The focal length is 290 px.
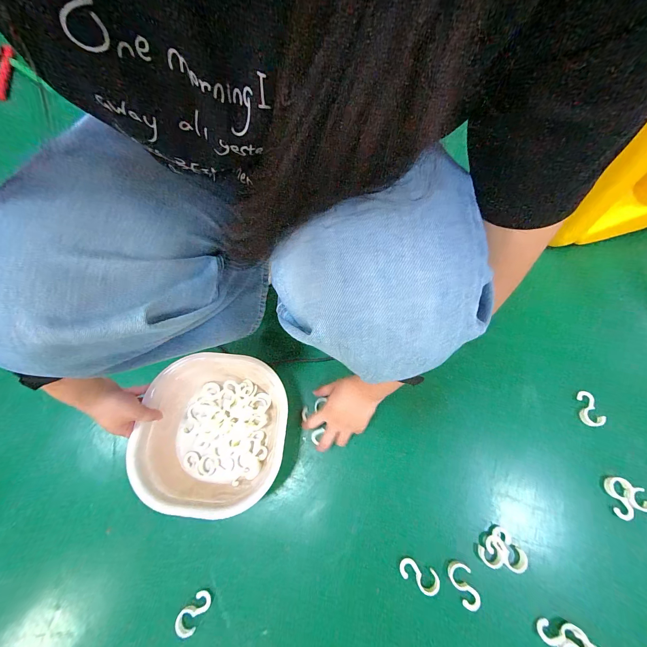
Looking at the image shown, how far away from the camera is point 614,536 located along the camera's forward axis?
439 mm

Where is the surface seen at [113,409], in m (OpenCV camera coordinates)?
(-0.298, 0.121, 0.408)

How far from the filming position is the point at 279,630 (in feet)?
1.361

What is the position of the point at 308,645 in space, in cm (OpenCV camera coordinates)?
(-2.1, 45.4, 40.6)

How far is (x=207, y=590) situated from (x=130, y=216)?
1.789 ft

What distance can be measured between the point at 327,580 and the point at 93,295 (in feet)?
1.640

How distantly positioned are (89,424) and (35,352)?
0.456m

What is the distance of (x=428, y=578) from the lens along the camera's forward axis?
0.435m

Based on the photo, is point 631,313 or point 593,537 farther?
point 631,313

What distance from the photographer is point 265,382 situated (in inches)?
21.00

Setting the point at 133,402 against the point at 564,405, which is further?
the point at 564,405

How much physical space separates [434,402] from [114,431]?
20.99 inches

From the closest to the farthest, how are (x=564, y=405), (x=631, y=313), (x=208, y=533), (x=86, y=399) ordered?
(x=86, y=399) → (x=208, y=533) → (x=564, y=405) → (x=631, y=313)

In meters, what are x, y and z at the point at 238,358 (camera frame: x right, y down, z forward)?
(-0.150, 0.061, 0.510)

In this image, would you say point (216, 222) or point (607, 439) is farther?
point (607, 439)

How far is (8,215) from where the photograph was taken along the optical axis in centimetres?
21.0

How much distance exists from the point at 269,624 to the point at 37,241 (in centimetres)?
55.5

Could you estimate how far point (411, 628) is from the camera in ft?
1.359

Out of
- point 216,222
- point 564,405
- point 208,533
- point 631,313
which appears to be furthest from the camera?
point 631,313

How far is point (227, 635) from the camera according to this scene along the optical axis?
0.426 m

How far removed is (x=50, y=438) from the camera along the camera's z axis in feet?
1.696

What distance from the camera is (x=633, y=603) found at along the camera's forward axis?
0.404 meters

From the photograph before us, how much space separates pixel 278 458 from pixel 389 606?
26.8 centimetres
